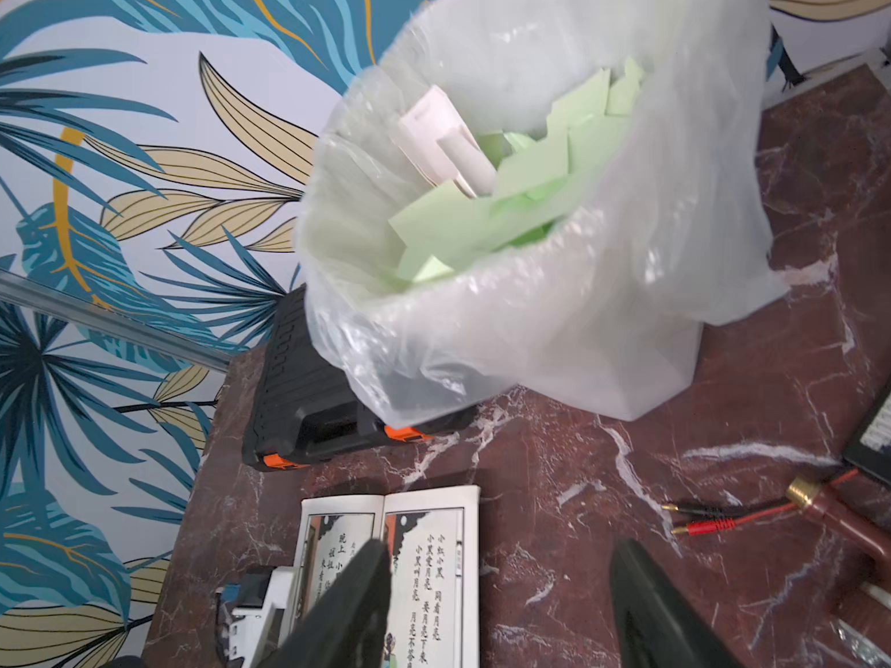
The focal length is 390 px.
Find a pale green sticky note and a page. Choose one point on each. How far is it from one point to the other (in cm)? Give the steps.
Pale green sticky note: pixel (586, 103), depth ~ 26.4 cm
Page: pixel (429, 533), depth ~ 43.4 cm
Gap in the image plane ~ 38.0 cm
Depth gap = 43.4 - 26.4 = 17.0 cm
Distance = sqrt(gap in the image plane**2 + depth gap**2) = sqrt(38.0**2 + 17.0**2) = 41.6 cm
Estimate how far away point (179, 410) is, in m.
0.807
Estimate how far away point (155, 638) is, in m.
0.620
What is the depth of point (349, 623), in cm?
7.1
